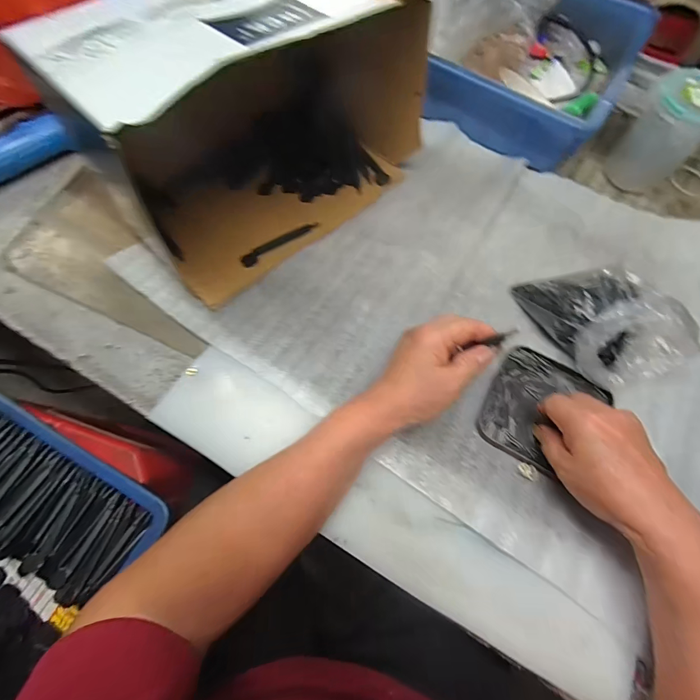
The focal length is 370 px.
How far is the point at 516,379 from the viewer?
0.347 meters

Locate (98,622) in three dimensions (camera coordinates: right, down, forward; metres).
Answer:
(-0.137, 0.149, 0.207)

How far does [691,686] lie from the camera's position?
21.6 centimetres

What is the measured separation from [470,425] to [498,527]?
0.269 feet

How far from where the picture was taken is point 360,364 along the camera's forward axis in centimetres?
34.3

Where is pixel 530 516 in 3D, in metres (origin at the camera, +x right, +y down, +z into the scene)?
(0.143, 0.132, 0.296)

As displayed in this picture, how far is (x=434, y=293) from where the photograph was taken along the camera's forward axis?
38.2 centimetres

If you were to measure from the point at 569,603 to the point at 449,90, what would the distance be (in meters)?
0.515

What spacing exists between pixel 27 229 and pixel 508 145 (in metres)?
0.559

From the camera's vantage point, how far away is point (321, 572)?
15.46 inches

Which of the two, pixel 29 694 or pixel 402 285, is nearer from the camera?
pixel 29 694

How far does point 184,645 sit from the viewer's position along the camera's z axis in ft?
0.701

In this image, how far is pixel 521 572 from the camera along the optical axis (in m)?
0.277

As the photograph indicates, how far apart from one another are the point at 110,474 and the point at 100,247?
0.786ft

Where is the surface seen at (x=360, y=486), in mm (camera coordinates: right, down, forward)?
(9, 110, 300)

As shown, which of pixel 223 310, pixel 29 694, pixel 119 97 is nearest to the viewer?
pixel 29 694

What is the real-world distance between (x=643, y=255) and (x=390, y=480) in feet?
1.256

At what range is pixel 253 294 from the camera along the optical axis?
372 millimetres

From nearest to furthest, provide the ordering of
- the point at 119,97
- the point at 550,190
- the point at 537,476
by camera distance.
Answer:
1. the point at 119,97
2. the point at 537,476
3. the point at 550,190

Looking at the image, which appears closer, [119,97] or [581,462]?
[119,97]

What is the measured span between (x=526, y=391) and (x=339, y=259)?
227mm

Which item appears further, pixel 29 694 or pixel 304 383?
pixel 304 383

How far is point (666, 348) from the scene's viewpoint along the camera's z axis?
13.25 inches
